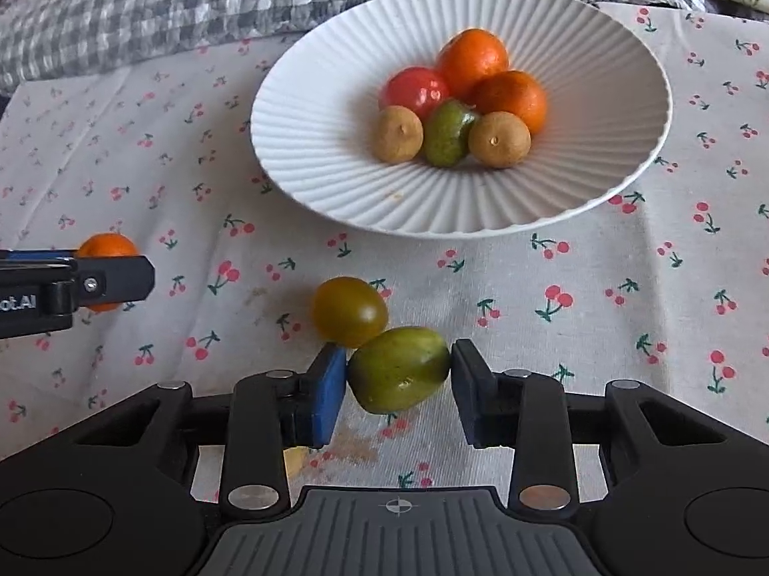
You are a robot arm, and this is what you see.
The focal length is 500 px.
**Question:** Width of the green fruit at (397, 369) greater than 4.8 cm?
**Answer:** No.

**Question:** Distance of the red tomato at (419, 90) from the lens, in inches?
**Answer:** Looks like 9.7 in.

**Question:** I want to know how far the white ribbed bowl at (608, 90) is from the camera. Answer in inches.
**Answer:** Estimated at 9.3 in.

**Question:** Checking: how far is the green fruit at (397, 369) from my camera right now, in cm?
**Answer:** Approximately 12.8 cm.

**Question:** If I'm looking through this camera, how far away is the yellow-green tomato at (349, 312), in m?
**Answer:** It's about 0.189 m away.

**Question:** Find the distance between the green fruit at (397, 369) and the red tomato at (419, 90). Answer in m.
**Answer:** It comes to 0.163 m.

